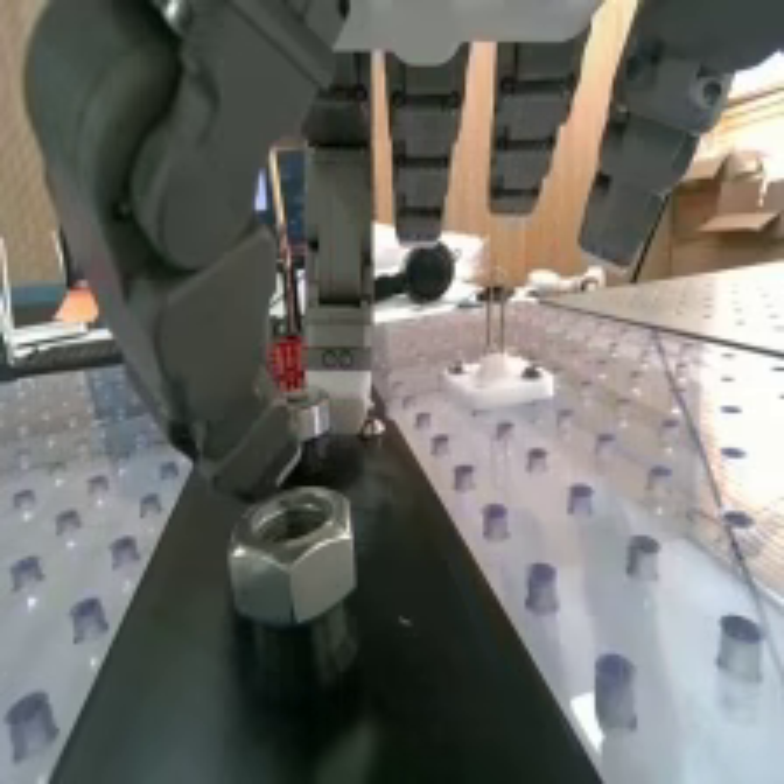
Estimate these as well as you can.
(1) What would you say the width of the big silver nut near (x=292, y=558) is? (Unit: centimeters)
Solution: My estimate is 1.8 centimetres.
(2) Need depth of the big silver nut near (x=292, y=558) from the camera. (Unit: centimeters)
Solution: Approximately 6.8 centimetres.
